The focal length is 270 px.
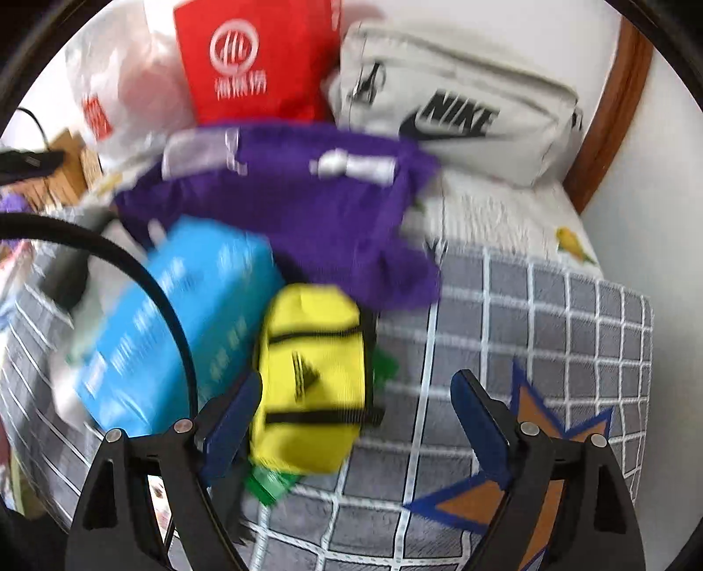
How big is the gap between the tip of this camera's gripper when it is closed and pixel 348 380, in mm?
11

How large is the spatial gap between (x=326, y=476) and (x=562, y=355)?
20.7 centimetres

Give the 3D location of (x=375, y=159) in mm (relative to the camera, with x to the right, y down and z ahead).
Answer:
(19, -151, 267)

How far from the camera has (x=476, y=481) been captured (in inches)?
5.33

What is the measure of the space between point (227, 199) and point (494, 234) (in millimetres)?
288

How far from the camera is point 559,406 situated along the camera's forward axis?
160 mm

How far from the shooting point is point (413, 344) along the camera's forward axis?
0.615 feet

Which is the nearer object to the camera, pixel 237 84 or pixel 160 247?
pixel 160 247

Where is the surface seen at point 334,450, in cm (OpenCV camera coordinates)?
(-1.1, 7.6, 12.0)

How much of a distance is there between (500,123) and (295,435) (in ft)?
1.200

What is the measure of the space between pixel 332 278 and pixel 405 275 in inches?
2.04

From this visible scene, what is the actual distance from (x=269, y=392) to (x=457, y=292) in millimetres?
155

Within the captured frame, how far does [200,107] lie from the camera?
0.308 metres

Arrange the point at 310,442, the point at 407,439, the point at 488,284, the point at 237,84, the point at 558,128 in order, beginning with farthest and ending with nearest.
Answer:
the point at 237,84, the point at 558,128, the point at 488,284, the point at 407,439, the point at 310,442

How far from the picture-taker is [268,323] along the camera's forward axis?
0.544 ft

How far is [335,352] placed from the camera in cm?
14.8

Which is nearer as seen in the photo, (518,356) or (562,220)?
(518,356)

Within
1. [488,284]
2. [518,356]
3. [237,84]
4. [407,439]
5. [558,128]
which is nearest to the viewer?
[407,439]

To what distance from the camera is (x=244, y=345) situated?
0.162 meters

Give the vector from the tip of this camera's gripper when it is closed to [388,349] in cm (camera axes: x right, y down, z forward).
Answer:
(2.0, -0.1, 5.6)

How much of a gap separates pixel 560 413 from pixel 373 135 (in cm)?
34.4

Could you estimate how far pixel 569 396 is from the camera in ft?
0.535

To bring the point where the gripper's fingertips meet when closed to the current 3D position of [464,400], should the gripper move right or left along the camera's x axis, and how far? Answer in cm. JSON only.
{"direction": "right", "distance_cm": 4.0}

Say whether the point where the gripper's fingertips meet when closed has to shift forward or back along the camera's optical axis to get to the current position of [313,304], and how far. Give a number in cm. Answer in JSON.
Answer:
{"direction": "forward", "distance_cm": 3.9}

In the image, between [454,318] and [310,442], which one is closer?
[310,442]

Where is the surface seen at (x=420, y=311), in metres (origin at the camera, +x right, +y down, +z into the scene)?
(0.047, 0.009, 0.199)

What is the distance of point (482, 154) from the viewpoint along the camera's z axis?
278 millimetres
